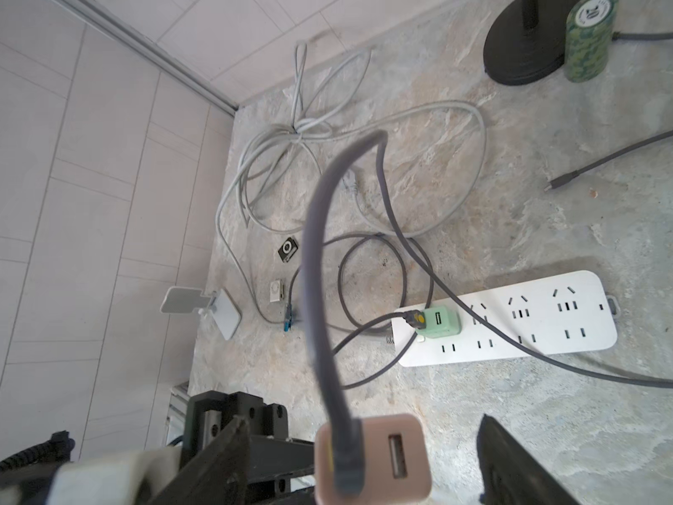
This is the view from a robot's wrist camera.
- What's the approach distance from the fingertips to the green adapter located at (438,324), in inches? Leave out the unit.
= 7.7
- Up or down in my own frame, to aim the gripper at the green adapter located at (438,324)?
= down
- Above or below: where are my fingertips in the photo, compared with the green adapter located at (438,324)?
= below
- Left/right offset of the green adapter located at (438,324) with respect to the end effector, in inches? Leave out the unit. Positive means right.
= 3.4
